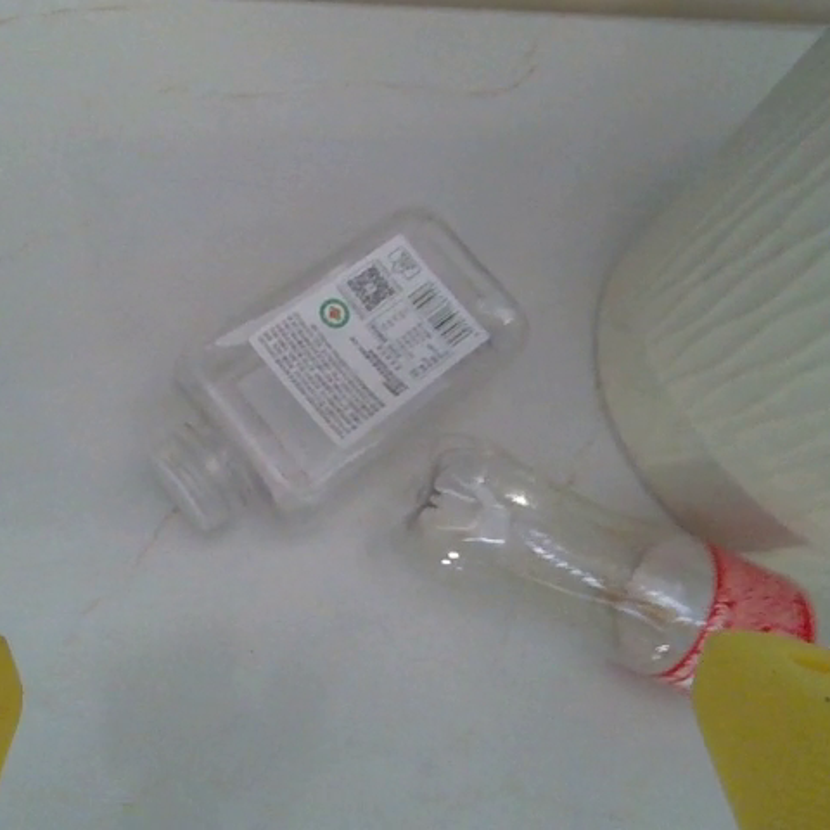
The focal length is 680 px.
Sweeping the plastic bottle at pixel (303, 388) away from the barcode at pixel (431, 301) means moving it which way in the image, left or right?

left

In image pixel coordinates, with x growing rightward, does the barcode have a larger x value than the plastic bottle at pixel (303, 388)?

yes

